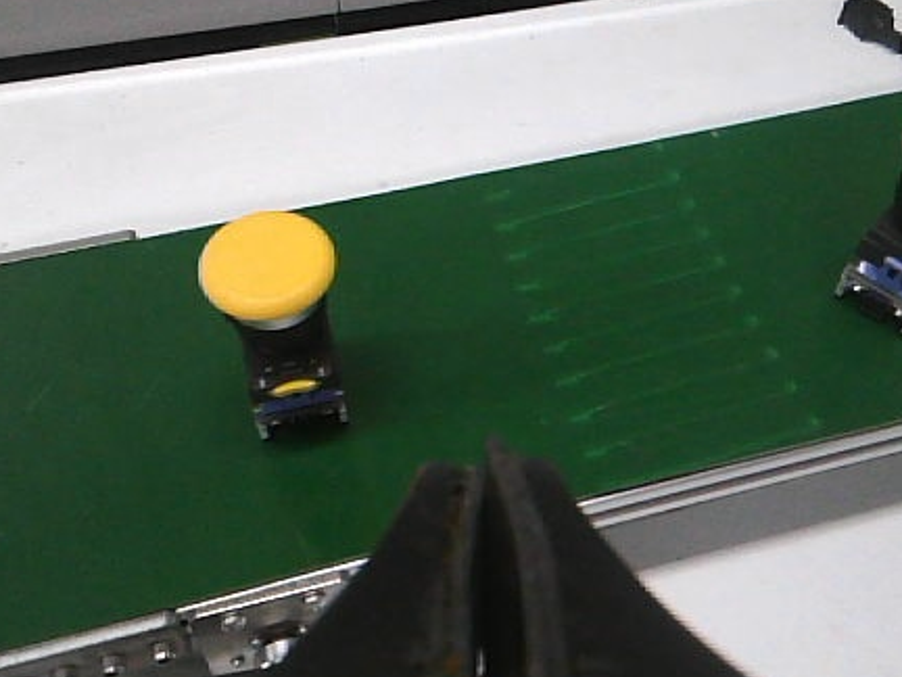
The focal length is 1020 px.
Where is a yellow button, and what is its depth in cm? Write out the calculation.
Position in the image: (270, 262)
Edges: (199, 266), (335, 266)
Size in pixels = 335 − 199 = 136 px
Physical size ≈ 3.8 cm
Depth = focal length × physical size / size in pixels = 1020 × 3.8 / 136 = 28.5 cm
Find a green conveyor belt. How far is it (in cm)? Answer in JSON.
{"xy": [623, 310], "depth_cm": 37.1}
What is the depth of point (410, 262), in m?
0.383
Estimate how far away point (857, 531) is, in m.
0.395
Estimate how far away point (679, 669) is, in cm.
7.4
